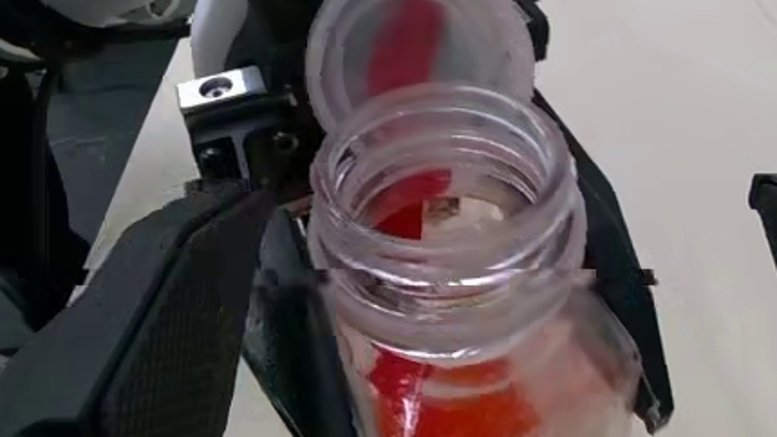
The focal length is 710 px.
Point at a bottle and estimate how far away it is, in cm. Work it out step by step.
Pixel: (494, 376)
Endpoints: (345, 367), (599, 301)
Span in the image = √((599 - 345)² + (367 - 301)²) = 262 px
True span ≈ 4.0 cm
Distance = focal length × true span / span in the image = 710 × 4.0 / 262 = 10.8 cm
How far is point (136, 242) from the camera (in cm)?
7.5
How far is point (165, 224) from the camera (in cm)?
7.9
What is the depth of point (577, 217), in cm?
10.1
